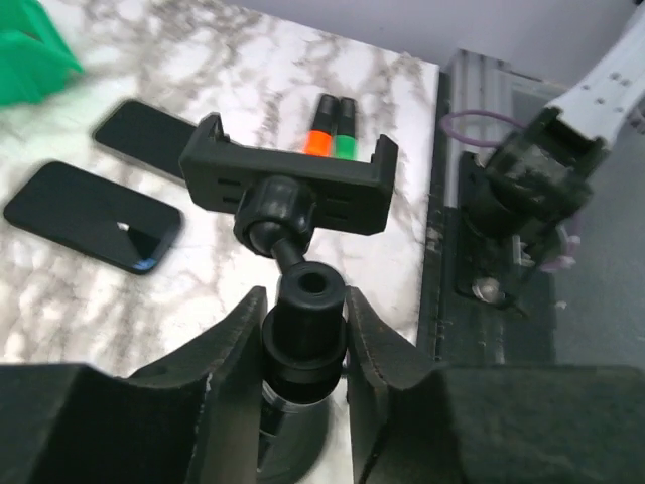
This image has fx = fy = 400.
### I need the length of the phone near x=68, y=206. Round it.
Approximately 0.15 m.

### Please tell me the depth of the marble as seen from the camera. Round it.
Approximately 0.51 m.

